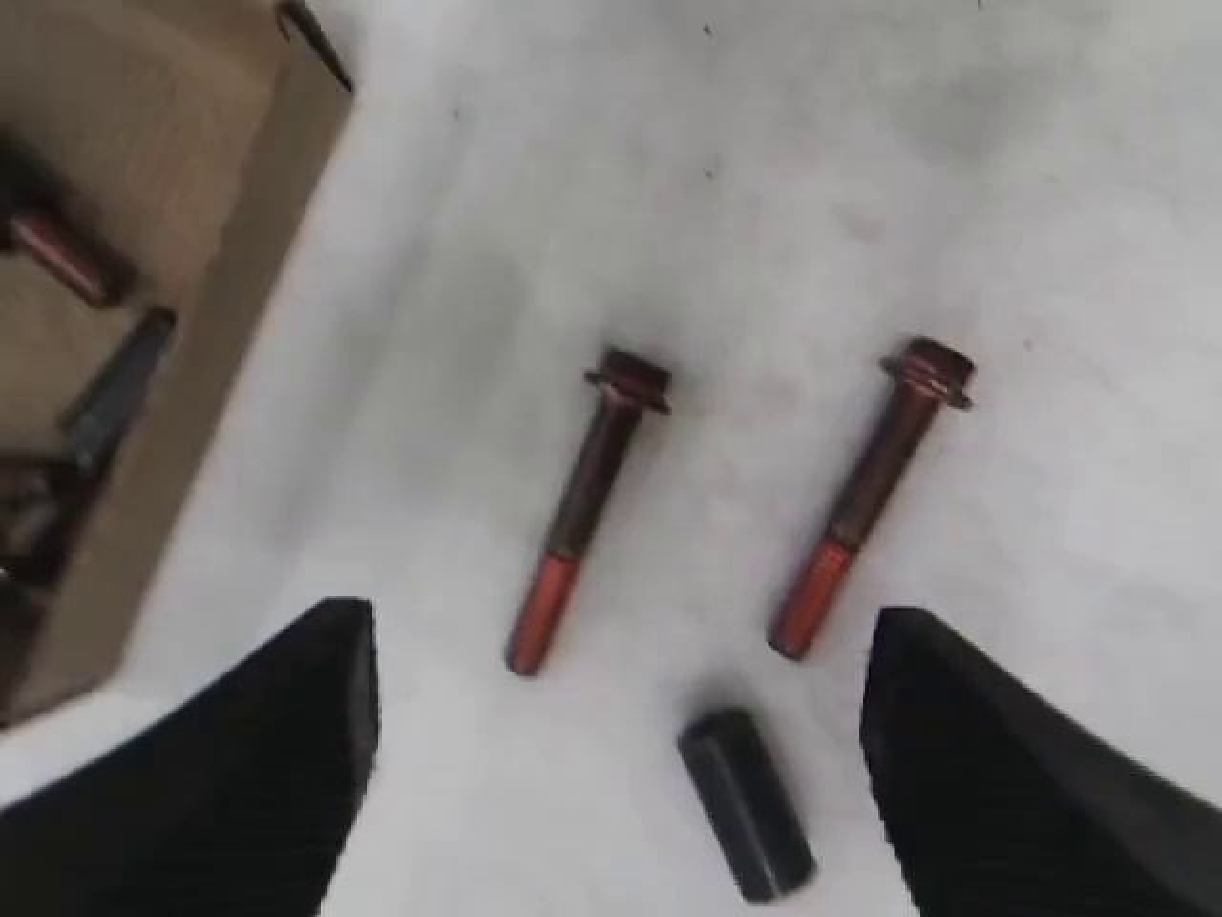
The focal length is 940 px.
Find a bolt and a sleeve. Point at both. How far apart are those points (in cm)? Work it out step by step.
Bolt: pixel (583, 514), depth ≈ 20.9 cm
Sleeve: pixel (745, 803), depth ≈ 19.8 cm
Difference across the image ≈ 6.8 cm
Depth difference = 20.9 - 19.8 = 1.1 cm
Distance = √(difference across the image² + depth difference²) = √(6.8² + 1.1²) = 6.9 cm
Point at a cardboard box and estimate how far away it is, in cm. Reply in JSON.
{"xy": [203, 354], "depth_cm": 19.8}
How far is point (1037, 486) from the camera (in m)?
0.21
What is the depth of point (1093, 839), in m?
0.07
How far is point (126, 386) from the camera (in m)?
0.21
